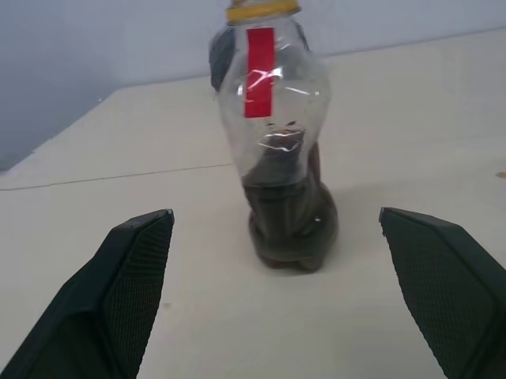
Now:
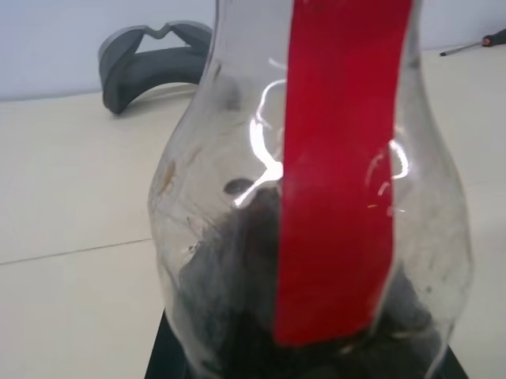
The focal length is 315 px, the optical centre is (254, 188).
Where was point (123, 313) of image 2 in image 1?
[224, 198]
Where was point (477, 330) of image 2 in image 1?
[455, 216]
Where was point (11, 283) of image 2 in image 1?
[158, 183]
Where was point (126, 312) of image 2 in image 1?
[226, 197]
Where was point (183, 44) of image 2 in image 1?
hidden
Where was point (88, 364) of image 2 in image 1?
[205, 217]
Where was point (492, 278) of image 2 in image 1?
[482, 191]
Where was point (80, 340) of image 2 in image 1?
[200, 208]
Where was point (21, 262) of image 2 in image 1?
[162, 173]
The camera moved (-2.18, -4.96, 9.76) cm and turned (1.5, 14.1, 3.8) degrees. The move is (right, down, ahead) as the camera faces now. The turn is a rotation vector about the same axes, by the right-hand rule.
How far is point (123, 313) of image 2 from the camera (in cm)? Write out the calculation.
In image 1: (224, 198)
Lens distortion: small
Corrected for the turn = (224, 198) rotated by (-1.5, -14.1, -3.8) degrees = (143, 212)
Disparity in y = 212 - 313 = -101 px
Pixels from centre = 212 - 188 = 24 px
Depth = (focal length * move down - pixels from centre * move ahead) / disparity = (315 * (-4.96) - 24 * 9.76) / (-101) = (-1562.4 - 234.24) / (-101) = -1796.64 / (-101) = 17.8 cm
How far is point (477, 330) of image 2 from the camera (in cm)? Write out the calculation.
In image 1: (455, 216)
Lens distortion: small
Corrected for the turn = (455, 216) rotated by (-1.5, -14.1, -3.8) degrees = (361, 211)
Disparity in y = 211 - 330 = -119 px
Pixels from centre = 211 - 188 = 23 px
Depth = (focal length * move down - pixels from centre * move ahead) / disparity = (315 * (-4.96) - 23 * 9.76) / (-119) = (-1562.4 - 224.48) / (-119) = -1786.88 / (-119) = 15.0 cm
